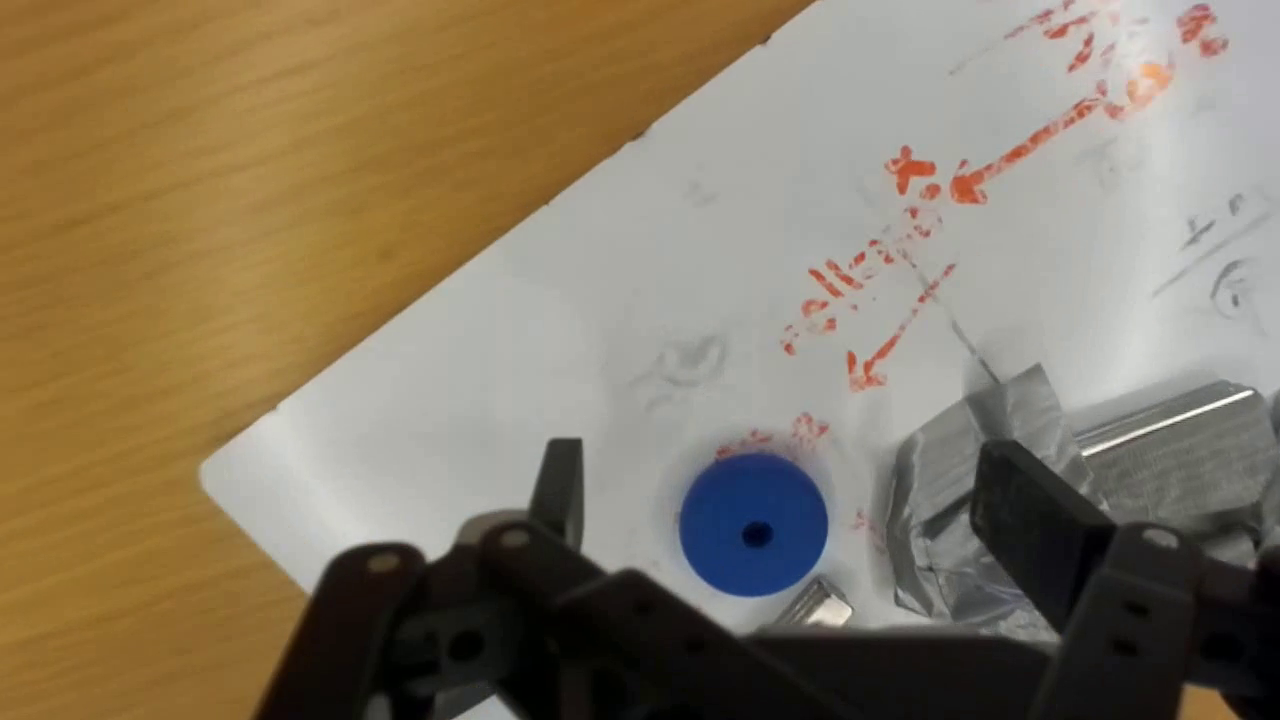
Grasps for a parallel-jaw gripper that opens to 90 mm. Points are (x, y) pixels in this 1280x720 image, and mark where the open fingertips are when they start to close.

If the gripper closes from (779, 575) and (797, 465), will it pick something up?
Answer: No

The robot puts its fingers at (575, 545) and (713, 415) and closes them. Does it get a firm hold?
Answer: No

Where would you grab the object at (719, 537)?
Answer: [[642, 554], [858, 481]]

